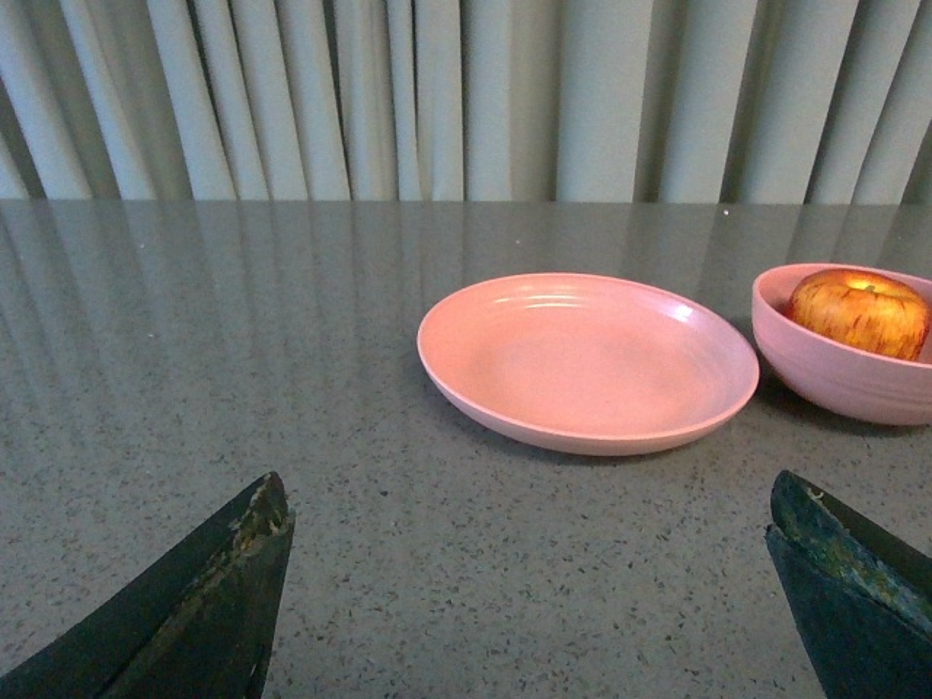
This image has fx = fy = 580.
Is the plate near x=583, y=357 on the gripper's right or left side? right
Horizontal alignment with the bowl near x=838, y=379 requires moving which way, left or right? right
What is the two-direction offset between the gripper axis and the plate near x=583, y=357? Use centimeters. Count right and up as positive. (6.6, -11.5)
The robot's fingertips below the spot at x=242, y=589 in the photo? no
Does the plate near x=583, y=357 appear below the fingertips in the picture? no
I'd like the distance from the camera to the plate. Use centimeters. 36.8
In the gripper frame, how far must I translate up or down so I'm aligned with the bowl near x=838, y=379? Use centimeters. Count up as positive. -8.1
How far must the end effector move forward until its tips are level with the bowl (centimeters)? 16.2
